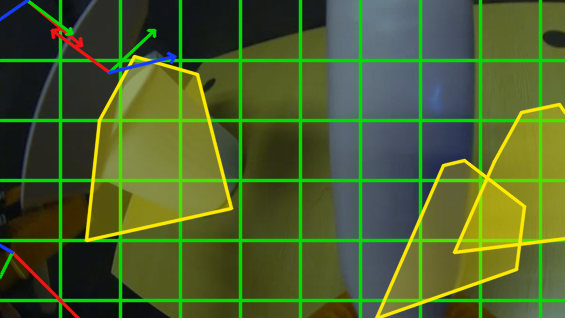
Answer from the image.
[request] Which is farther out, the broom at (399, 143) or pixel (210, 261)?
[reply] Pixel (210, 261)
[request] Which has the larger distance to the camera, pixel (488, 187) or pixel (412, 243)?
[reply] Pixel (488, 187)
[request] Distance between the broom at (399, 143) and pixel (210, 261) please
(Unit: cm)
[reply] Roughly 44.4 centimeters
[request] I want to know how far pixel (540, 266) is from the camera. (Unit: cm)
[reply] Roughly 20.1 centimeters
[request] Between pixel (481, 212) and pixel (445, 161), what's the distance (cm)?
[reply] Roughly 25.4 centimeters
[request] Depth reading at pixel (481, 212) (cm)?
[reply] Roughly 26.5 centimeters
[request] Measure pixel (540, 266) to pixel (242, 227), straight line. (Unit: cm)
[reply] Roughly 38.0 centimeters
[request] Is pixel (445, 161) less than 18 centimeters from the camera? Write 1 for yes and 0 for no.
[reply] 1
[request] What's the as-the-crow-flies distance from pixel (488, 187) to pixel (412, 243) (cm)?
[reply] Roughly 26.7 centimeters
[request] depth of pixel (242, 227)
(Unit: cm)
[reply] Roughly 44.7 centimeters
